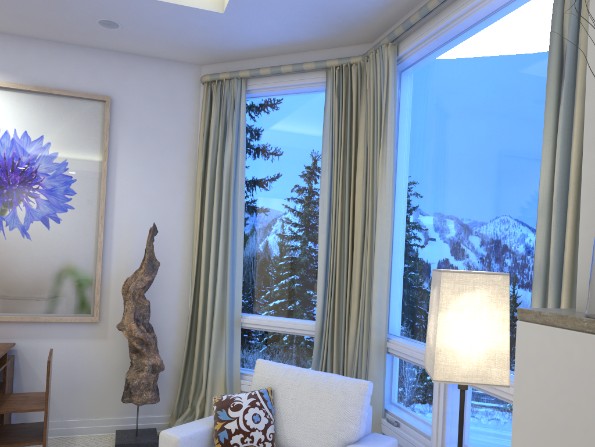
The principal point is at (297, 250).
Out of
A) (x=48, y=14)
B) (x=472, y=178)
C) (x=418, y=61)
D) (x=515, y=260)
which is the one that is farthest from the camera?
(x=48, y=14)

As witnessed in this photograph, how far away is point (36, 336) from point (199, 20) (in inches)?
84.9

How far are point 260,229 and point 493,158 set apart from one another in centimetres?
170

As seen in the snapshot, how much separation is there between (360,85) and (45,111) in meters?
1.97

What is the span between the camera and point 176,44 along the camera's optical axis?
3207mm

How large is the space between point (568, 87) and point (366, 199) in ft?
4.67

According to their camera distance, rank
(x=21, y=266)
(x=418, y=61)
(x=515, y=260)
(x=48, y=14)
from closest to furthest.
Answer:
(x=515, y=260) < (x=418, y=61) < (x=48, y=14) < (x=21, y=266)

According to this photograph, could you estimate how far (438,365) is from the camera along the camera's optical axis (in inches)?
57.3

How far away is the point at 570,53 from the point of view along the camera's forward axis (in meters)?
1.54

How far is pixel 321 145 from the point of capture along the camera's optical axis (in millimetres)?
3234

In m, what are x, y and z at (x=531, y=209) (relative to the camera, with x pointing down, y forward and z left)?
(-0.15, 1.87, -0.85)

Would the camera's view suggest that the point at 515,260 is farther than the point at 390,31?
No

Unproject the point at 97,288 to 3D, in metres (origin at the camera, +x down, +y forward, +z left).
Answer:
(0.24, 3.32, 1.29)

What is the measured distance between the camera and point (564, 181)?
1.54 m

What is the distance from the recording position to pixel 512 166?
1.98m

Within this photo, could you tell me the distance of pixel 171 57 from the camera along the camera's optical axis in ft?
11.2

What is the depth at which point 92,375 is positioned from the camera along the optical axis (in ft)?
11.0

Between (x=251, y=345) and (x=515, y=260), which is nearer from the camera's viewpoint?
(x=515, y=260)

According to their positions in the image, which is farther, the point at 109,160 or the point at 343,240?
the point at 109,160

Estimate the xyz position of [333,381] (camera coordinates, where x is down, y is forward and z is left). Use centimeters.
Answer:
(57, 225, -16)

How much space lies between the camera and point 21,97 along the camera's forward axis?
319 centimetres

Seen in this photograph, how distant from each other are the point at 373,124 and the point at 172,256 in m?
1.60

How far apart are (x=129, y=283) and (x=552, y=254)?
246 centimetres
